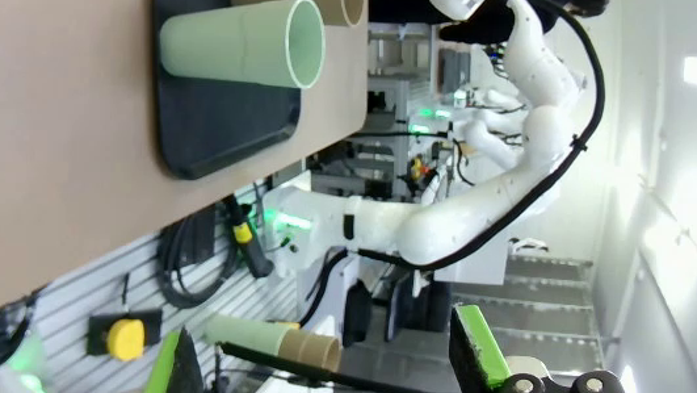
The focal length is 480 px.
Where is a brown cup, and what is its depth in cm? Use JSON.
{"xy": [313, 350], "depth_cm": 78.8}
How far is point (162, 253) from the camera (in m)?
0.737
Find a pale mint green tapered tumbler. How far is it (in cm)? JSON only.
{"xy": [263, 42], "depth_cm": 41.7}
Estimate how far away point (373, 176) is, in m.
2.723
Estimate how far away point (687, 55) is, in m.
2.590
